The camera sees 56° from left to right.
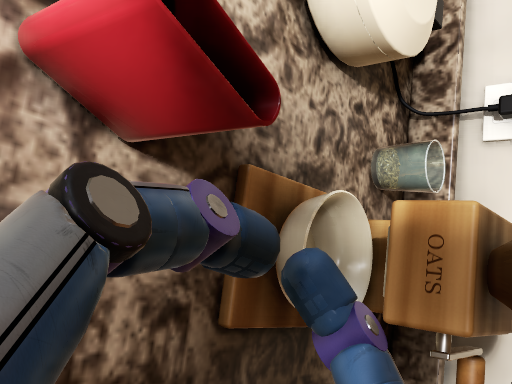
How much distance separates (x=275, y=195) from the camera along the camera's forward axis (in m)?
0.477

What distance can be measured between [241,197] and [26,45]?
21.8cm

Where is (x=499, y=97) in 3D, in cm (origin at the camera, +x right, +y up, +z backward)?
(33.4, 12.9, -66.5)

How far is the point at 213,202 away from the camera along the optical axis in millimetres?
135

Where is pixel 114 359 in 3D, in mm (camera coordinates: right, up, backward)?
(-104, -123, -355)

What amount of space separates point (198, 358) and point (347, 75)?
391mm

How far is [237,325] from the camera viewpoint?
434 millimetres

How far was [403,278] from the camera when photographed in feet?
1.248

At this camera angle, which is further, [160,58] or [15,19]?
[15,19]

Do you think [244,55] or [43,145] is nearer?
[244,55]

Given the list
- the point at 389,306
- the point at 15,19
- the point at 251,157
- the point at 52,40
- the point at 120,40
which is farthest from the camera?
the point at 251,157

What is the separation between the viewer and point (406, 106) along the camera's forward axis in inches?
28.85

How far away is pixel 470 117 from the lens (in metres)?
0.718

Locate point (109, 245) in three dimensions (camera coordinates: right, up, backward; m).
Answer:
(-0.028, -0.010, -0.092)

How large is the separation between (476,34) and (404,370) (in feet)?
1.672

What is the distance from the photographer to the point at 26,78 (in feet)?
1.010

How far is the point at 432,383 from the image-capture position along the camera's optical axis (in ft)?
2.163

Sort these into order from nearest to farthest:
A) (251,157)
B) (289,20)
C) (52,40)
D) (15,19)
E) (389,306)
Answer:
(52,40), (15,19), (389,306), (251,157), (289,20)

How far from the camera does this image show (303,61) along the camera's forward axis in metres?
0.544

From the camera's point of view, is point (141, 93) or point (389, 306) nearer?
point (141, 93)

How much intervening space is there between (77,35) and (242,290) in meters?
0.261

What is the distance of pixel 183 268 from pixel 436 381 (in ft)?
2.062

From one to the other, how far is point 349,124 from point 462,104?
0.224 m
